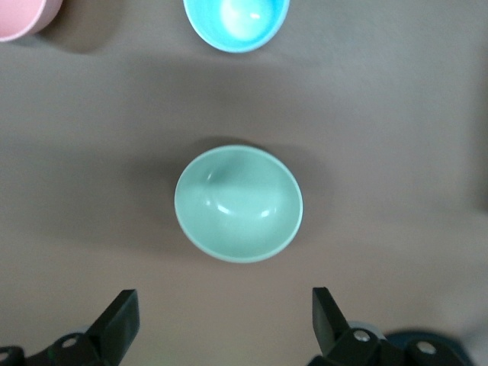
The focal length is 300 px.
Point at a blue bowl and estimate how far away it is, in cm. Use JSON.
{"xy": [232, 26], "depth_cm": 28.0}
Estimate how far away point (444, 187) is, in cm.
32.8
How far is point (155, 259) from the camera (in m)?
0.410
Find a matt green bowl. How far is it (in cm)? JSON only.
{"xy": [239, 203], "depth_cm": 35.2}
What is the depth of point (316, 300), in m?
0.138
